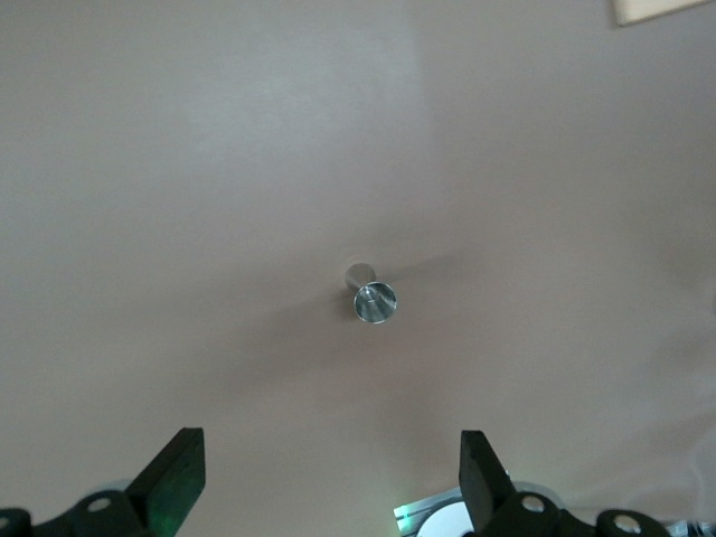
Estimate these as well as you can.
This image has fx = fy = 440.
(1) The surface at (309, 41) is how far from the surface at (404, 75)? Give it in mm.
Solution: About 121 mm.
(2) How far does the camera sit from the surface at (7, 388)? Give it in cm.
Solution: Roughly 55.2 cm from the viewpoint.
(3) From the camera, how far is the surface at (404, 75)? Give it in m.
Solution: The camera is 0.535 m from the surface at (404, 75).
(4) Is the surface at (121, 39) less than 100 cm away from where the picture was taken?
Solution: Yes.
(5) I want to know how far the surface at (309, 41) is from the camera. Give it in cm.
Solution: 51.0 cm, roughly.
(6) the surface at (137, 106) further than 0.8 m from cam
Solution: No.
